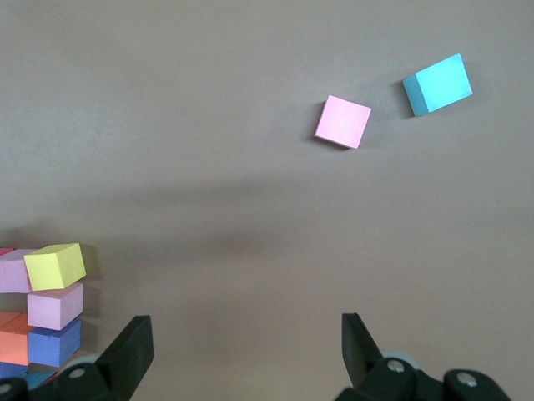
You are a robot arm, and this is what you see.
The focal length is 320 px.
The light blue block at (x=51, y=347) is the goal: which vertical direction on screen gets the pale pink block at (x=344, y=119) there? Down
Is the pale pink block at (x=344, y=119) too wide to fit in a gripper that opens to 200 millimetres? Yes or no? No
Is the light blue block at (x=51, y=347) to the left or right of the pale pink block at (x=344, y=119) in the image? Left
